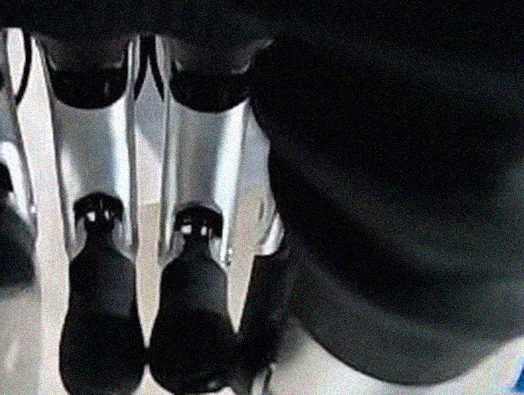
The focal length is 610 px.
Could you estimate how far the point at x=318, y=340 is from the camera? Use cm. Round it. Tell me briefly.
Around 9 cm.
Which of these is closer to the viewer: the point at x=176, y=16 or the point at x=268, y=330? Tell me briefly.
Looks like the point at x=176, y=16.
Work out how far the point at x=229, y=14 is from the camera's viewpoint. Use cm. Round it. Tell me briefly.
About 7 cm.
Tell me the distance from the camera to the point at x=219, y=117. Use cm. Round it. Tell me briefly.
Estimated at 12 cm.
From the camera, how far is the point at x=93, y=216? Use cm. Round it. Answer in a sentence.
That's 14 cm.
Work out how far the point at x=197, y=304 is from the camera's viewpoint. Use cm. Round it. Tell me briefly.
Approximately 12 cm.
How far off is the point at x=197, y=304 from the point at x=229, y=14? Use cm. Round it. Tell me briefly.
Just about 7 cm.
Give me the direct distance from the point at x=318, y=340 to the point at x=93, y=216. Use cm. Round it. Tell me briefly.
Best guess: 7 cm.
